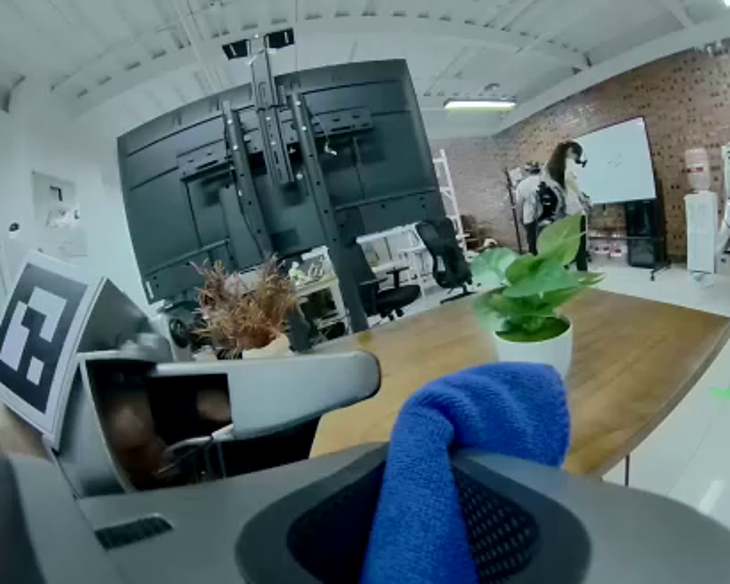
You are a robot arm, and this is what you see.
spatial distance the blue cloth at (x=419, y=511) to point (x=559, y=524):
0.045 m.
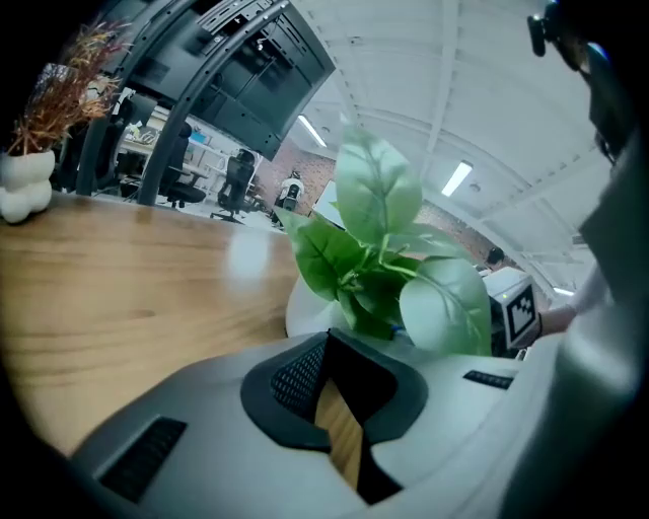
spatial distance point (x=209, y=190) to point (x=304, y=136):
2.705 m.
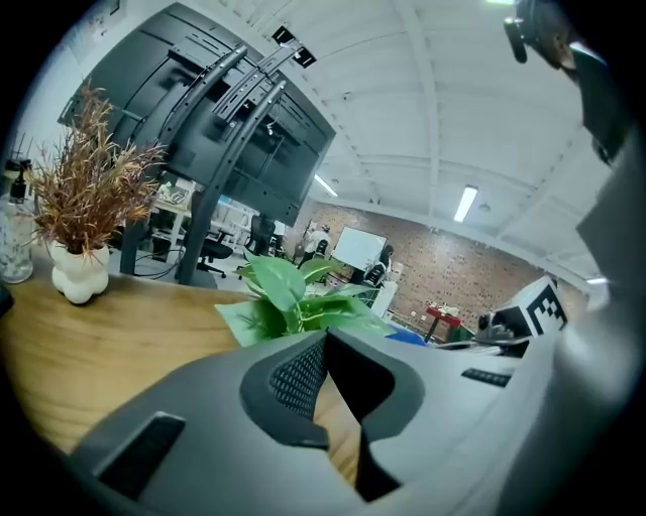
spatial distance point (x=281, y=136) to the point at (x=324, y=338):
0.798 m.
